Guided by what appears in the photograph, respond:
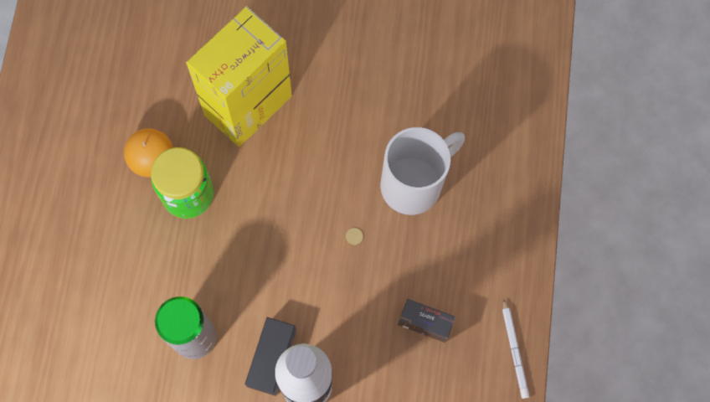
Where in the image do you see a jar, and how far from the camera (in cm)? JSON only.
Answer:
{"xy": [182, 182], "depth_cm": 119.7}

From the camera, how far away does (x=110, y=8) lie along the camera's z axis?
1361 mm

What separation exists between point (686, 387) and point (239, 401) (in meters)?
0.992

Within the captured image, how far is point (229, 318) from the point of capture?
125.3 cm

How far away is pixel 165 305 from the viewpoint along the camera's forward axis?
1121mm

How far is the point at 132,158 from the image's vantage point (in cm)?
125.5

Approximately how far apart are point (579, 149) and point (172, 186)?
1034 millimetres

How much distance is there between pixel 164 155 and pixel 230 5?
26.6 centimetres

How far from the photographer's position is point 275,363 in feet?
3.936

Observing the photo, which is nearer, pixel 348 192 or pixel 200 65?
pixel 200 65

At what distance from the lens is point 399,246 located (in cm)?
128.2

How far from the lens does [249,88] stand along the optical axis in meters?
1.187

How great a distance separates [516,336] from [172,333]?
417 mm

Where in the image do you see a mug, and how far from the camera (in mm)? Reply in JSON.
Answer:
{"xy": [416, 168], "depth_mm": 1305}

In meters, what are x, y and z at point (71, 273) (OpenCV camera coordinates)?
(-0.346, 0.088, 1.265)

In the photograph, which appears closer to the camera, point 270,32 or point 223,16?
point 270,32

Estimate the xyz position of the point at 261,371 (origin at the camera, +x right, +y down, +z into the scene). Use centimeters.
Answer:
(-10.8, 19.7, 119.7)

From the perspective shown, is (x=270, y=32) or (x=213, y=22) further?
(x=213, y=22)

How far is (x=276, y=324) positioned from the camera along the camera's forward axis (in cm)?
121.2
